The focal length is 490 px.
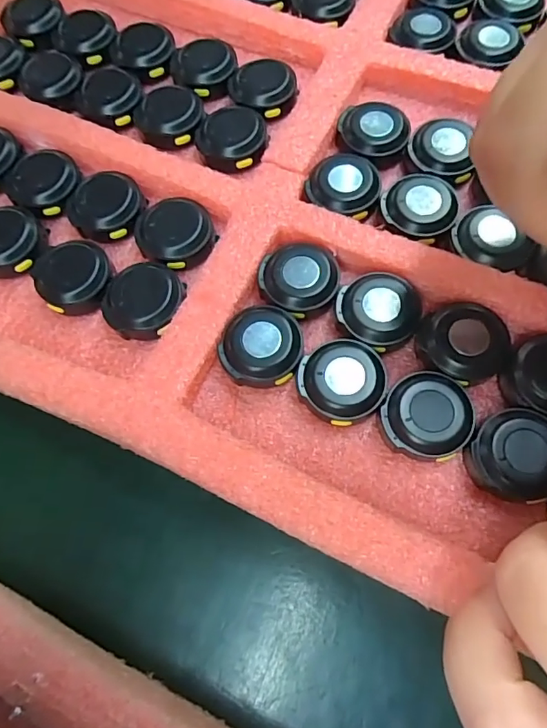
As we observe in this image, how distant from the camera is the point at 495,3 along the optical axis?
232 mm

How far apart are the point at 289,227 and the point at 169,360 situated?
0.231ft

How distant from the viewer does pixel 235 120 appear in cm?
21.4

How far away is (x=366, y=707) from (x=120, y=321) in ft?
0.508

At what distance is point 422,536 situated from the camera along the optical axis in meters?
0.146

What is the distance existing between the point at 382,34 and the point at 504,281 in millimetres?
137

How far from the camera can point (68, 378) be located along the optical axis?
169 millimetres

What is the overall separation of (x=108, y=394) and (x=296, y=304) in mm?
74

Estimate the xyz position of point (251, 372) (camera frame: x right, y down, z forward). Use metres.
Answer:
(-0.008, 0.003, 0.174)

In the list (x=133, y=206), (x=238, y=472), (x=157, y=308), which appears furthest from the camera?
(x=133, y=206)

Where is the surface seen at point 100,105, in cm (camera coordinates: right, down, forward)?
(-7.7, -11.6, 22.0)

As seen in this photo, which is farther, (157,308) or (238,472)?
(157,308)

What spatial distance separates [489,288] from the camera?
0.178 meters

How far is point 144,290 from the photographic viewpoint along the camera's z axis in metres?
0.183

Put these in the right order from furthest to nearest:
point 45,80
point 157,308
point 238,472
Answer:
point 45,80, point 157,308, point 238,472

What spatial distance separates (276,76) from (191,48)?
1.76 inches

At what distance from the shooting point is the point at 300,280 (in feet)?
0.603

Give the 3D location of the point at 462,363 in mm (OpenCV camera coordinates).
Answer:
(66, 0, 171)

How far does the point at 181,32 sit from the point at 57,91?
0.073 m

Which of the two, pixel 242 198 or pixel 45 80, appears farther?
pixel 45 80

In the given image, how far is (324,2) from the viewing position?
0.767ft

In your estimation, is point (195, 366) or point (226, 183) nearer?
point (195, 366)

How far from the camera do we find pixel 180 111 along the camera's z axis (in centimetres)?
21.5
